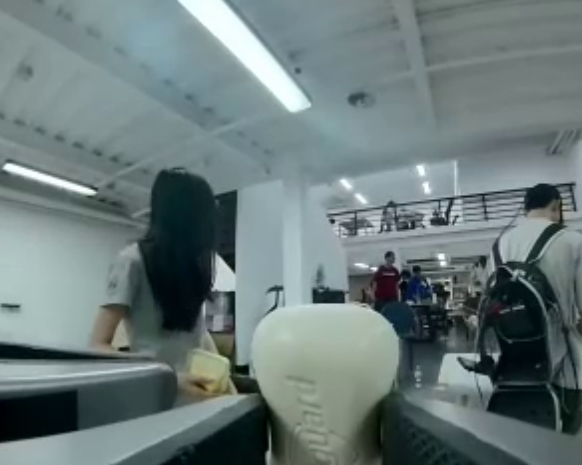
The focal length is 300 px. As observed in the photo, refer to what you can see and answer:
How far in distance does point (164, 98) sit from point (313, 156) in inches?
67.52

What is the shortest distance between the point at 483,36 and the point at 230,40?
5.826 ft

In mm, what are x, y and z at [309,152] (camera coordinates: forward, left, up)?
(3489, -213, 936)

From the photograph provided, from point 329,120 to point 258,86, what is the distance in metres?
0.848

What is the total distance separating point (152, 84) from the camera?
2.328 m

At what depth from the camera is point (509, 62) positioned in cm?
195.1

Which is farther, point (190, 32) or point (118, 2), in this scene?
point (190, 32)

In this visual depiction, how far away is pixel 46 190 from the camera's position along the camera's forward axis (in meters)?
4.069

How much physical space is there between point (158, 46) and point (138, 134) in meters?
1.413

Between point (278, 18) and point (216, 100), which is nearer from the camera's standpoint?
point (278, 18)

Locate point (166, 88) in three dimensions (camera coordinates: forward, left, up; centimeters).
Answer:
(244.3, 109.0, 124.2)

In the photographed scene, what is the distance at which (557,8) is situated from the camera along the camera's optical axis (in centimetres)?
133.5

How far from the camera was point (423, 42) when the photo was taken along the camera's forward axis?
1918 mm

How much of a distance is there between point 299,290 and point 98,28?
2.928m

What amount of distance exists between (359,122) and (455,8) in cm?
152.0

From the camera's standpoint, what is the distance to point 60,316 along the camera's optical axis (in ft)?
13.807

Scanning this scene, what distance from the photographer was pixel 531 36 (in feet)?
5.344

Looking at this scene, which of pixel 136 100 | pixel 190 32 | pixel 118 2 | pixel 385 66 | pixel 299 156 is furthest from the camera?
pixel 299 156

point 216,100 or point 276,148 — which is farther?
point 276,148

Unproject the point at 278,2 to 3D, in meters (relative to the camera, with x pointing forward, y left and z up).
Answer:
(1.697, 0.110, 1.464)

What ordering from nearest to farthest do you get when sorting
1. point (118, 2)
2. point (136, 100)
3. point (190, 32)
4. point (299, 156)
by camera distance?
1. point (118, 2)
2. point (190, 32)
3. point (136, 100)
4. point (299, 156)

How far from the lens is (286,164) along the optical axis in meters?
3.601

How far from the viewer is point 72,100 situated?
2.524 metres
